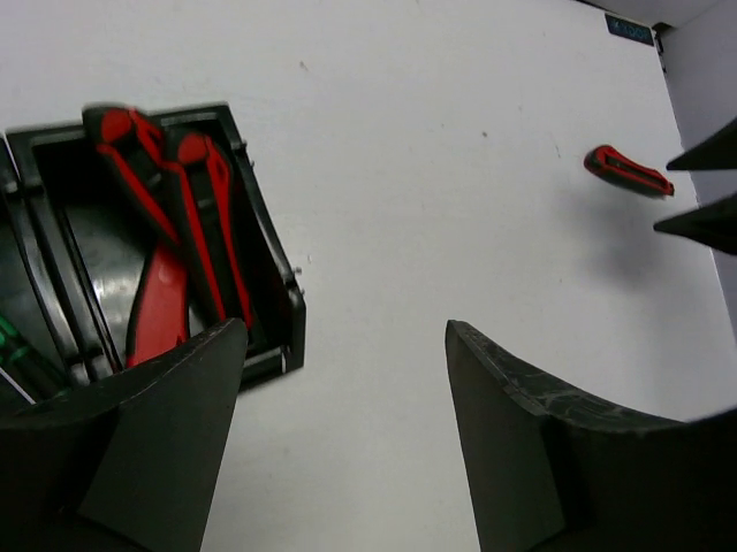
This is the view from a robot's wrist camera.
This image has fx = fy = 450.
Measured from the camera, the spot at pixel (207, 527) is 31cm away.
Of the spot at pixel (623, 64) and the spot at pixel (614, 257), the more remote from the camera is the spot at pixel (623, 64).
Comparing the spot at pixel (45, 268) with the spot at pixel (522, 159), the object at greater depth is the spot at pixel (522, 159).
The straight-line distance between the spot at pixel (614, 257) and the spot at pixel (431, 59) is 32cm.
